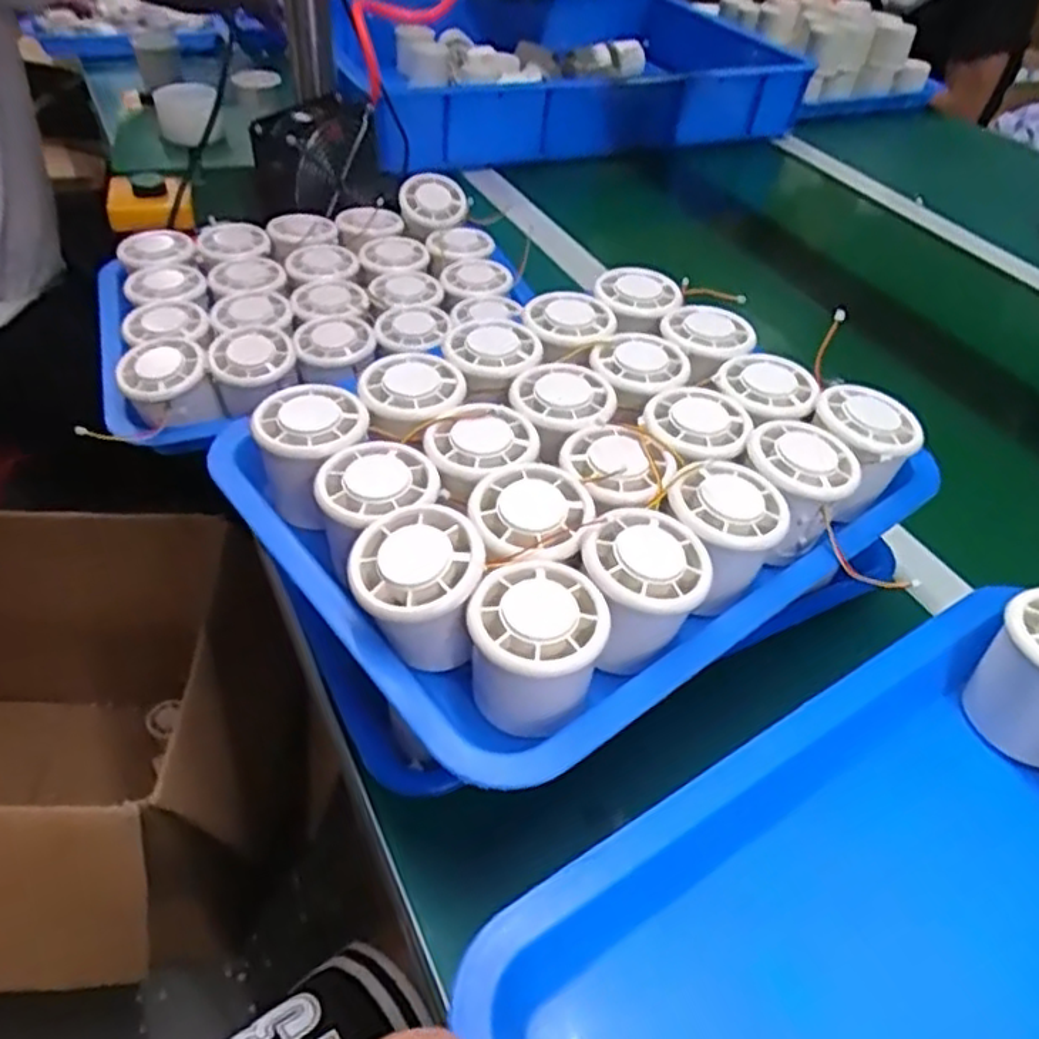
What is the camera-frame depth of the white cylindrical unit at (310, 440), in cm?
42.5
